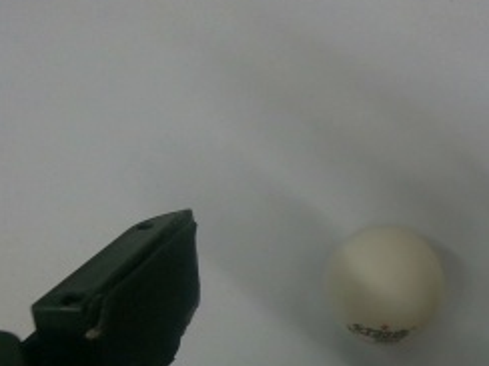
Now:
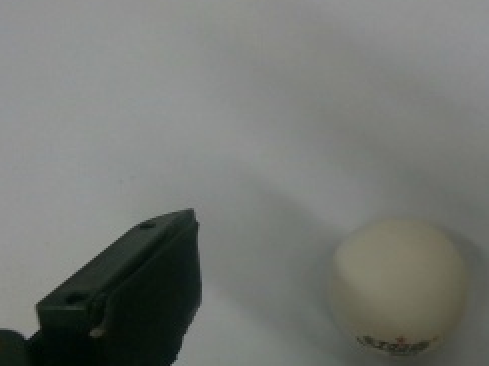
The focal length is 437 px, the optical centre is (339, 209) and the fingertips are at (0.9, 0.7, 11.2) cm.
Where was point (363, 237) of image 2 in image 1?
[358, 240]
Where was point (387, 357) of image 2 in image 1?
[373, 343]
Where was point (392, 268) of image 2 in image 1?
[379, 266]
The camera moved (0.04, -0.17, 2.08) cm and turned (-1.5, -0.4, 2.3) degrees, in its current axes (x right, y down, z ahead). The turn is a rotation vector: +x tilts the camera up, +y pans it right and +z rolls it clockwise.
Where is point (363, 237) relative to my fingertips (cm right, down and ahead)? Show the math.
Match in image 1: (358, 240)
Lens distortion: small
Without the rotation = (358, 240) rotated by (1.5, 0.4, -2.3) degrees = (362, 228)
Parallax in y = 228 - 237 = -9 px, too small to triangulate
Depth by eye ~ 12.0 cm
Right of the camera = (x - centre x) * depth / focal length = (363 - 339) * 12.0 / 437 = 0.7 cm
Down from the camera = (y - centre y) * depth / focal length = (237 - 209) * 12.0 / 437 = 0.8 cm
From the fingertips = (right, down, depth) - fingertips = (0.7, 0.8, 12.0) - (0.9, 0.7, 11.2) = (-0.2, 0.1, 0.8) cm
Between the fingers? maybe
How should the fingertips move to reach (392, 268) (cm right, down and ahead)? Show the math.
Match in image 1: (379, 266)
Lens distortion: small
Without the rotation = (379, 266) rotated by (1.5, 0.4, -2.3) degrees = (384, 253)
Parallax in y = 253 - 268 = -15 px
Pixels from centre = 253 - 209 = 44 px
Depth = (focal length * move down - pixels from centre * move ahead) / parallax = (437 * (-0.17) - 44 * 2.08) / (-15) = (-74.29 - 91.52) / (-15) = -165.81 / (-15) = 11.1 cm
Right of the camera = (x - centre x) * depth / focal length = (392 - 339) * 11.1 / 437 = 1.3 cm
Down from the camera = (y - centre y) * depth / focal length = (268 - 209) * 11.1 / 437 = 1.5 cm
From the fingertips = (right, down, depth) - fingertips = (1.3, 1.5, 11.1) - (0.9, 0.7, 11.2) = (0.4, 0.8, -0.1) cm
Between the fingers? yes
